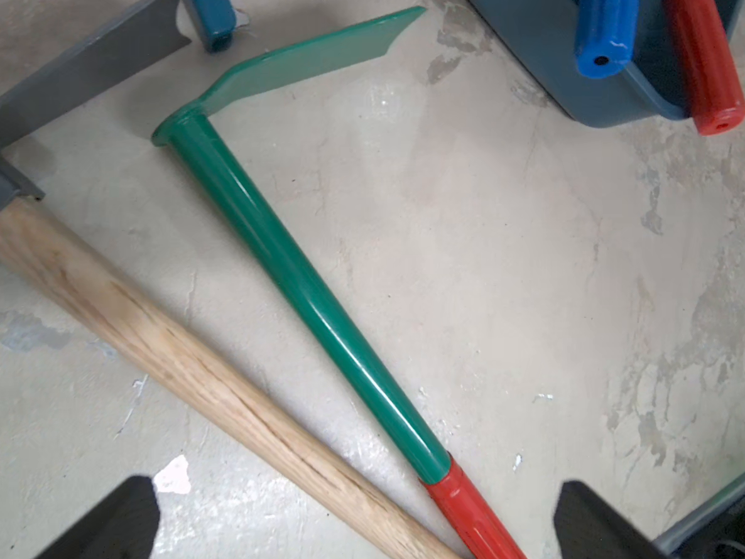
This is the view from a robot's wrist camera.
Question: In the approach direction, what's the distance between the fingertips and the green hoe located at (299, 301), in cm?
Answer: approx. 12.0 centimetres

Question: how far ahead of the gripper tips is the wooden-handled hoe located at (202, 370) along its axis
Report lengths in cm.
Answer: approx. 8.6 centimetres

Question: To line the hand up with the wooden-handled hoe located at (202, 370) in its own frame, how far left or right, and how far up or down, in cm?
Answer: 7.2 centimetres left, then 3.8 centimetres down

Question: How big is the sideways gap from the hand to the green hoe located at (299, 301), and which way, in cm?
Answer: 3.2 centimetres left

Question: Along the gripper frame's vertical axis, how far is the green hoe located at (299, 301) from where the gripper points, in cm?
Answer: 2.5 centimetres down

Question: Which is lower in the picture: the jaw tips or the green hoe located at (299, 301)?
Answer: the jaw tips

